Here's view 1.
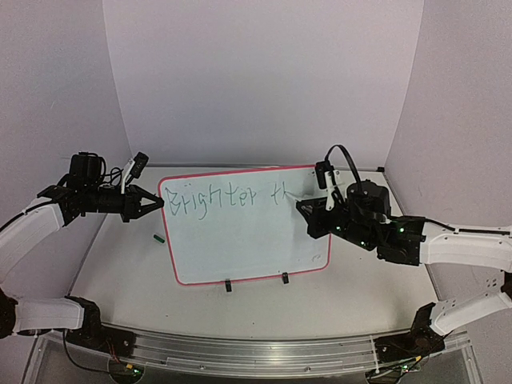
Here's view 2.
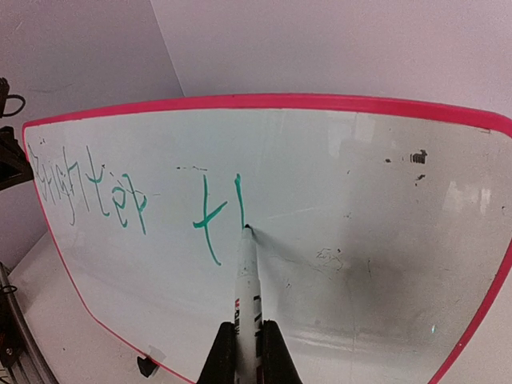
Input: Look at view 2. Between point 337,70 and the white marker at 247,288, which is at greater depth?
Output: Point 337,70
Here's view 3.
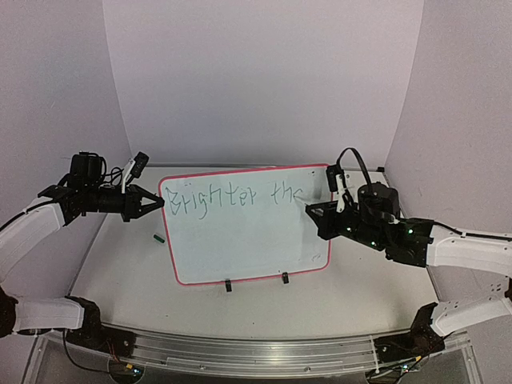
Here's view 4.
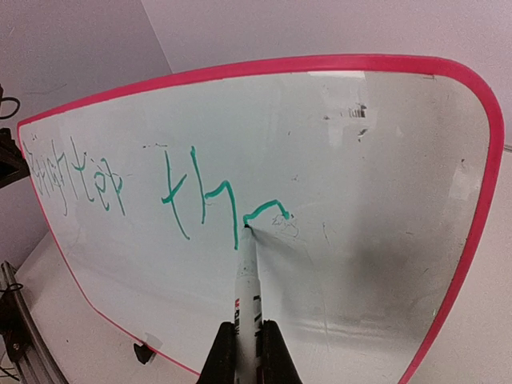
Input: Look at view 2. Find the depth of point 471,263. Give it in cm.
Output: 8.5 centimetres
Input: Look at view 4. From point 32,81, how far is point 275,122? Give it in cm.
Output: 68.4 centimetres
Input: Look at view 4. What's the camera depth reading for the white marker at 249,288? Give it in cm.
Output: 9.9 centimetres
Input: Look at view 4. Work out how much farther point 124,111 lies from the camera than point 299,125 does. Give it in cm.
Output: 4.1 centimetres
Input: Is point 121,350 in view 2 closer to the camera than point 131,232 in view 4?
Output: No
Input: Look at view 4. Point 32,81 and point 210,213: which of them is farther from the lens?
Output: Point 32,81
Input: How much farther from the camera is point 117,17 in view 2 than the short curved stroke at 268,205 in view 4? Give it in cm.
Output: 45.4 centimetres
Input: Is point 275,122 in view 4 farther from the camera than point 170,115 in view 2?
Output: No
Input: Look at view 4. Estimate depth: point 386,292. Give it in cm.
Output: 10.9 centimetres
